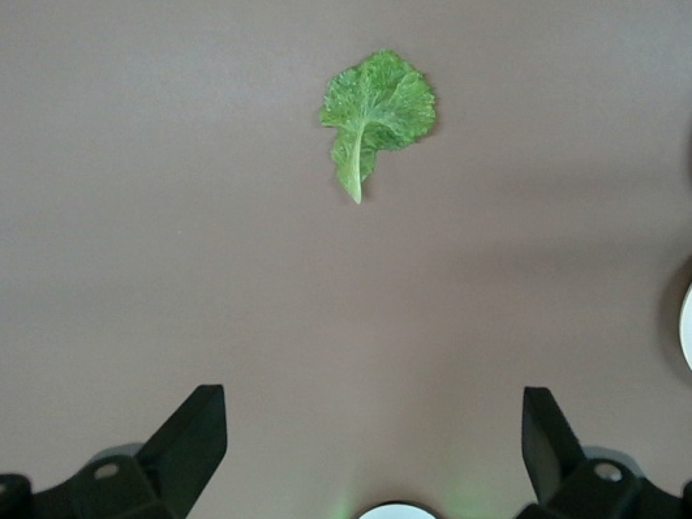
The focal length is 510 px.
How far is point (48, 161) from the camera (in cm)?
60.6
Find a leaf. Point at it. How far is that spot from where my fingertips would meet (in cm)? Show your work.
Where the fingertips would meet: at (373, 415), depth ≈ 16.4 cm
Leaf: at (379, 101), depth ≈ 57.4 cm
Ahead = object depth − fingertip depth = 57.4 − 16.4 = 41.0 cm
Right of the fingertips ≈ -1.9 cm
Down from the fingertips ≈ -20.3 cm
Distance = √(ahead² + right² + down²) = √(41.0² + (-1.9)² + (-20.3)²) = 45.8 cm
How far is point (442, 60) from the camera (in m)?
0.577
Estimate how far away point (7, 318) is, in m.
0.649
